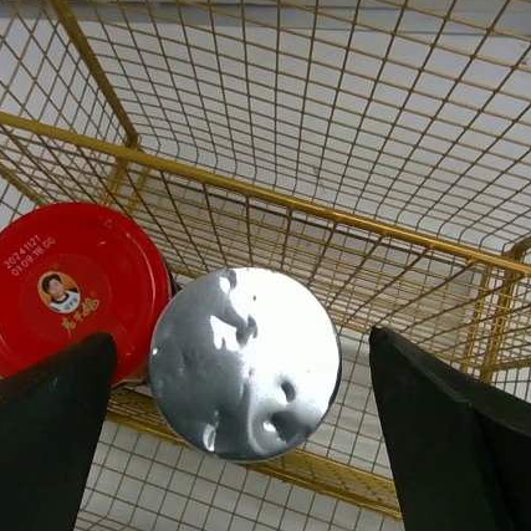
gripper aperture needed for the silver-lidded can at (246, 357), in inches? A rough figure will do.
2 inches
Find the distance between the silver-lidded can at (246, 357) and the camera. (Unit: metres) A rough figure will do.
0.14 metres
